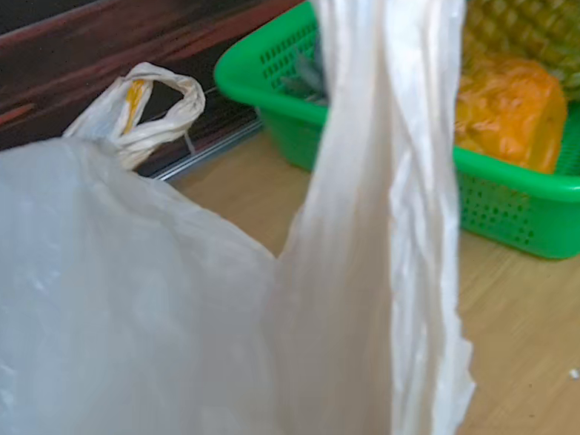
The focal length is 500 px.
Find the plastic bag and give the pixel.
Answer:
(28, 380)

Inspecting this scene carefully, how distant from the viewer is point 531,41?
33.4 cm

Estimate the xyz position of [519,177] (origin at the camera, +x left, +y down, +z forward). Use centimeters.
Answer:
(-12.7, -2.1, 25.6)

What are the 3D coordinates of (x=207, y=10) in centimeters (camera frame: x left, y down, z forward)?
(7.2, -18.6, 50.9)

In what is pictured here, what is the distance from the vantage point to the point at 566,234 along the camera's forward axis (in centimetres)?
29.5

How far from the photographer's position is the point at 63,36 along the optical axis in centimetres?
45.9

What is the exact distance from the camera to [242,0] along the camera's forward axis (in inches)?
20.63

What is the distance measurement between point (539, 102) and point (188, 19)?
343mm

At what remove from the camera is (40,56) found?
0.46 m

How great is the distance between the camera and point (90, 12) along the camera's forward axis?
46.1 cm

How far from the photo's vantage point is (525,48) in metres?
0.34

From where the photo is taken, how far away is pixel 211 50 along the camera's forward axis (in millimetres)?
530
